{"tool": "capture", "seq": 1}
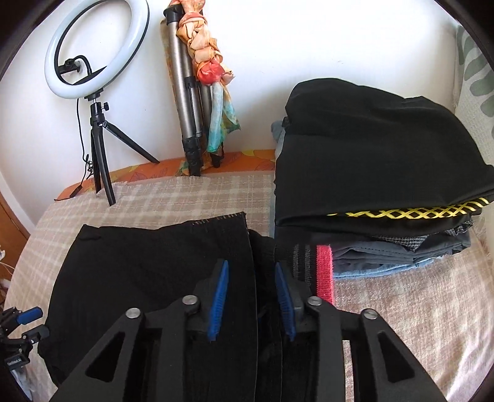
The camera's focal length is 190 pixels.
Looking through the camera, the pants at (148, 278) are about 0.16 m away.
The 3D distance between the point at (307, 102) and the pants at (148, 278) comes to 0.27 m.
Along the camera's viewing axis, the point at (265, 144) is 0.36 m out.
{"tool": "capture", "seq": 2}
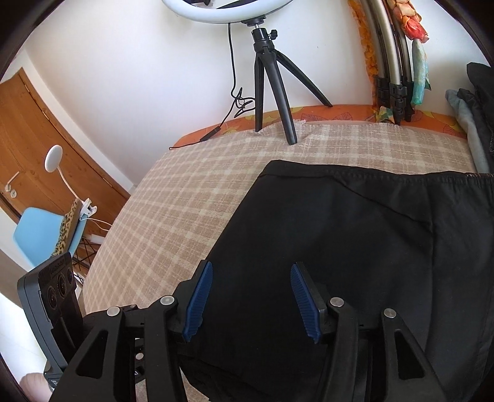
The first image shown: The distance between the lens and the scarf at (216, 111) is 0.25 m.
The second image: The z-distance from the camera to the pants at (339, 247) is 0.16 m.
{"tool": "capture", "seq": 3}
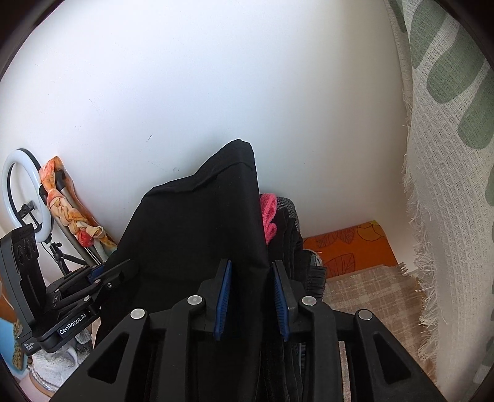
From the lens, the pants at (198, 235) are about 0.16 m away.
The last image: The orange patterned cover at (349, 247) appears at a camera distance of 0.27 m.
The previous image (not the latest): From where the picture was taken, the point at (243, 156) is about 0.32 m away.
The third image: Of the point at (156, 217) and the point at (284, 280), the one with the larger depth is the point at (156, 217).
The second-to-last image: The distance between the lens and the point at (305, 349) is 0.12 m.
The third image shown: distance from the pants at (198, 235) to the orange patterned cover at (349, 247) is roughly 0.23 m
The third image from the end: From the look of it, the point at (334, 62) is 0.22 m from the camera.
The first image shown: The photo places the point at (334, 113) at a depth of 0.19 m.
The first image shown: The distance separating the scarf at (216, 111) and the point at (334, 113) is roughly 0.16 m.
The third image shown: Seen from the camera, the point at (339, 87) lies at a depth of 0.16 m.
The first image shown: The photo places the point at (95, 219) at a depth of 0.27 m.
